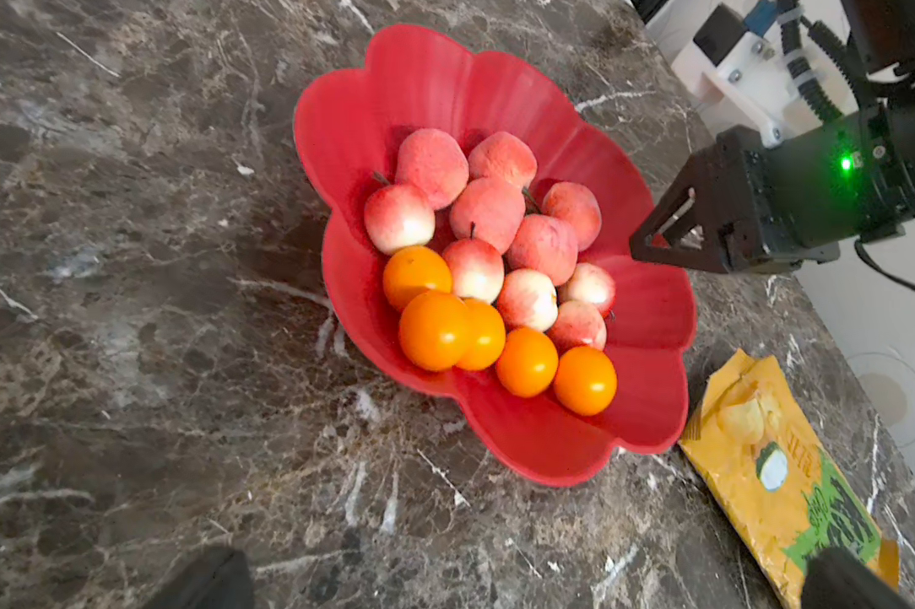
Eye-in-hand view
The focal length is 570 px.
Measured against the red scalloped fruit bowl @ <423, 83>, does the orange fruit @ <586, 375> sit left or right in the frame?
right
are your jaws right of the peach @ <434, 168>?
yes
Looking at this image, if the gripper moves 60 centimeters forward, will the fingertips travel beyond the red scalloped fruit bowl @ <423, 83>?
yes
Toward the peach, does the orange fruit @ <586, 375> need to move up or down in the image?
up
